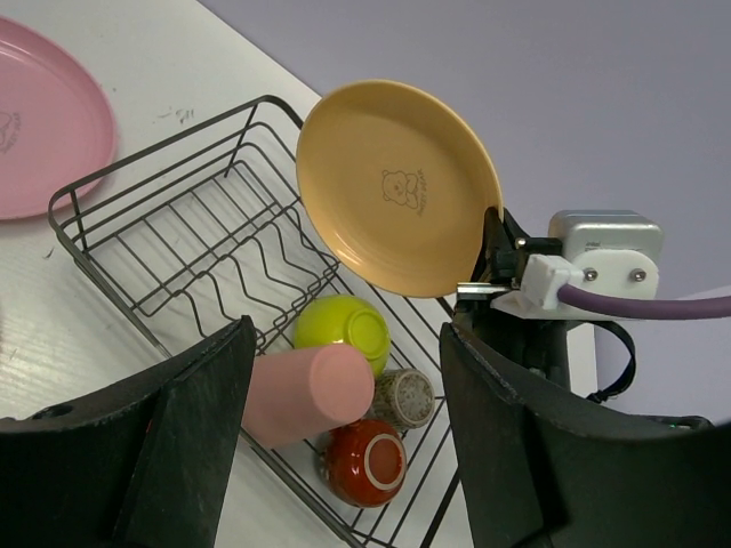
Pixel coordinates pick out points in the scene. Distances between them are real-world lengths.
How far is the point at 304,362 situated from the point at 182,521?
0.243 meters

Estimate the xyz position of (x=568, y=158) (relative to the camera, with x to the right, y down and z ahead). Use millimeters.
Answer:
(298, -174, 649)

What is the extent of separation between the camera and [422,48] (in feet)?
1.841

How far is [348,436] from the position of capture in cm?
42.3

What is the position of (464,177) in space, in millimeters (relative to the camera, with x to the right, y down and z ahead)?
(80, -80, 358)

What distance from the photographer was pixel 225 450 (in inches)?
4.76

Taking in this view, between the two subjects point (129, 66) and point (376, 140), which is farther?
point (129, 66)

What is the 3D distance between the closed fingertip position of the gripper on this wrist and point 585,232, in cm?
11.2

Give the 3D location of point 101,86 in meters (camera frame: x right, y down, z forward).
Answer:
(-0.272, -0.197, 0.457)

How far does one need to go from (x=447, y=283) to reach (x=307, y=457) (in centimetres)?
23.0

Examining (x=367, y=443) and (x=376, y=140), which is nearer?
(x=376, y=140)

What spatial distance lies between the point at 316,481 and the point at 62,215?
0.351 metres

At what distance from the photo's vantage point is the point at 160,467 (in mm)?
83

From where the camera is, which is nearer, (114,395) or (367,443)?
(114,395)

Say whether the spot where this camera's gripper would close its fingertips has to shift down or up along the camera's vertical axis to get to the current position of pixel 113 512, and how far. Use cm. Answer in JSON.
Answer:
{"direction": "down", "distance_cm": 1.9}

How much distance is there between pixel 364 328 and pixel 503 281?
22.7 cm

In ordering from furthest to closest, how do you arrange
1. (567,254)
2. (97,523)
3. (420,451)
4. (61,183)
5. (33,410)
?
(420,451) → (61,183) → (33,410) → (567,254) → (97,523)

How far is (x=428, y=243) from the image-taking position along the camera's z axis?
409 mm

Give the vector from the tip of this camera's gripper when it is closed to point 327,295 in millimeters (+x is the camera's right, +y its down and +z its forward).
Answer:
(-38, 4, 392)

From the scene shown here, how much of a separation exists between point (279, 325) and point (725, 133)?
0.608 metres

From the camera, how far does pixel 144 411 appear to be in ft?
0.256

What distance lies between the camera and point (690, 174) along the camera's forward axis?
626 millimetres

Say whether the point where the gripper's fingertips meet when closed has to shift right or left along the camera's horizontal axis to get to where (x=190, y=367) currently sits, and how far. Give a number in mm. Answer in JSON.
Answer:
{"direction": "left", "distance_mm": 33}

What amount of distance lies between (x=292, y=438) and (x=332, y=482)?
0.254 ft

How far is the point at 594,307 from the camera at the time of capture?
0.176 m

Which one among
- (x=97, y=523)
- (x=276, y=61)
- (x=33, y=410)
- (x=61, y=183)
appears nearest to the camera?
(x=97, y=523)

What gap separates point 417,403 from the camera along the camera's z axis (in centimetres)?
49.7
